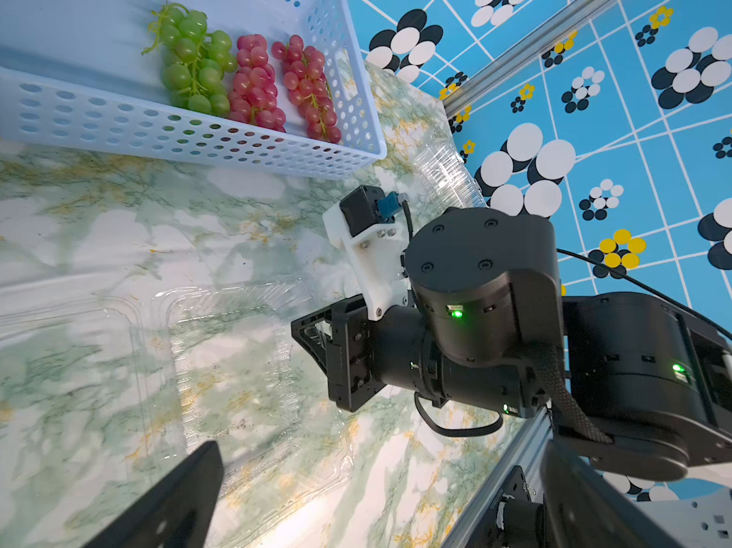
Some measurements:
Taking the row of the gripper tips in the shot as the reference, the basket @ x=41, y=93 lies above it.
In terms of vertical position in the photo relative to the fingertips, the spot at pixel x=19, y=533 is further down.
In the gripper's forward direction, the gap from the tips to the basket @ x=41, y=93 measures 15.3 cm.
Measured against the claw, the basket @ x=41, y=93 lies left.
